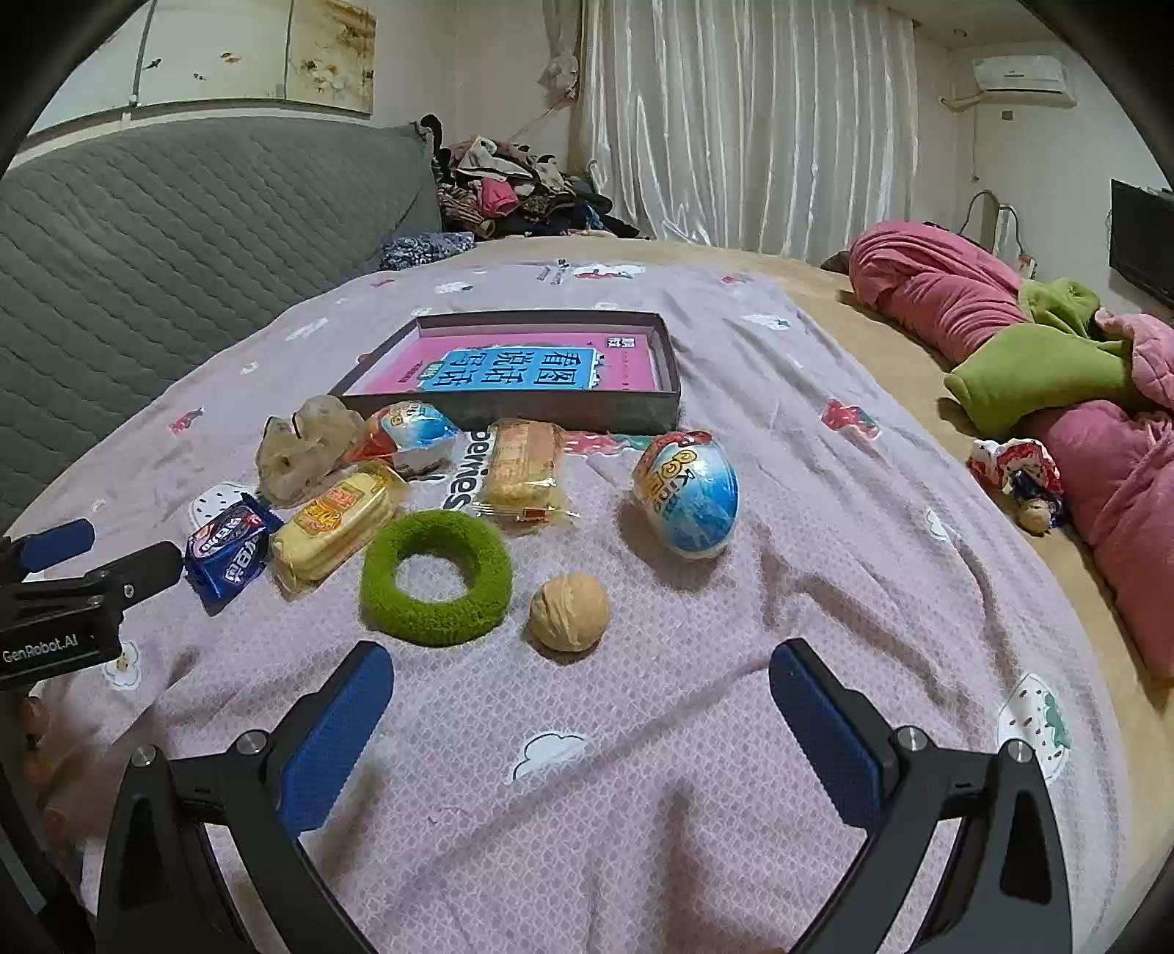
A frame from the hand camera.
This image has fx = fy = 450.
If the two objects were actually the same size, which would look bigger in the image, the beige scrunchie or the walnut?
The walnut
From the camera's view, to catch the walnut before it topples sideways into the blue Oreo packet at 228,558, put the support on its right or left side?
Left
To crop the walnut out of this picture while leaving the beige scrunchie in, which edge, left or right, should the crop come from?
Right
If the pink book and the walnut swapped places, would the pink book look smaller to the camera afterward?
No
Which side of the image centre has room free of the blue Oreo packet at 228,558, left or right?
Right
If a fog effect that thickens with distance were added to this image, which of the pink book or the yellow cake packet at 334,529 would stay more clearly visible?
The yellow cake packet
